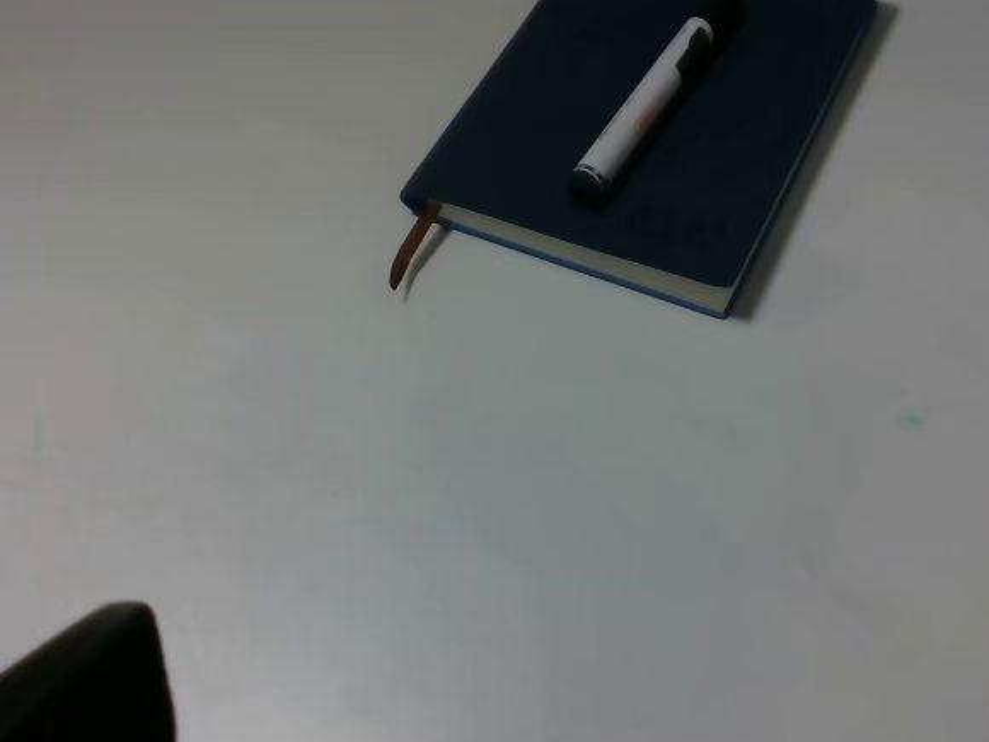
What left/right and up/down correction puts the white pen at (688,55) dead ahead of the jaws? Round it. Don't use digits.

Six centimetres right / four centimetres up.

What's the lateral misalignment of the reddish ribbon bookmark at (427,219) relative to the jaws? Round it. Don't use digits.

Six centimetres left.

Distance between end-effector fingertips and the navy notebook at (679,234)? Round it. Don't use digits.

Thirty-two centimetres.

